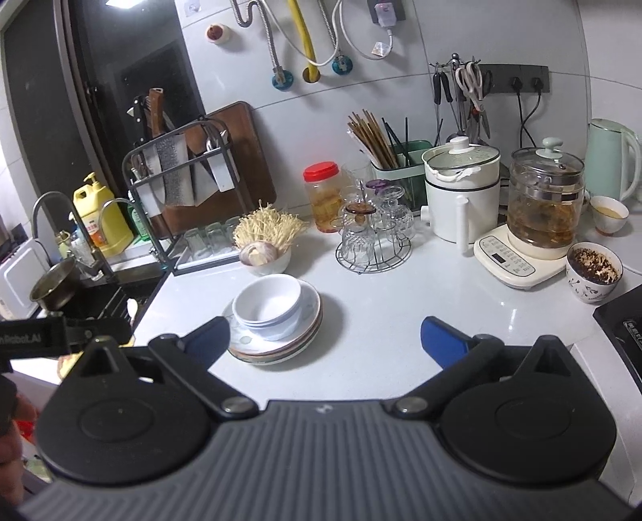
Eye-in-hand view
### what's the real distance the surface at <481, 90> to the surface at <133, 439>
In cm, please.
79.7 cm or so.

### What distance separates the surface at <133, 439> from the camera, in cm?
Somewhere near 3.7 cm.

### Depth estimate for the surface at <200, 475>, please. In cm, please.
I'd say 3.4 cm.

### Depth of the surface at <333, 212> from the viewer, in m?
0.772 m.

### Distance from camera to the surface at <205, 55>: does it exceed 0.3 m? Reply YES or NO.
YES

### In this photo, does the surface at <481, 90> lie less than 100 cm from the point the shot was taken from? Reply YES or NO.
YES

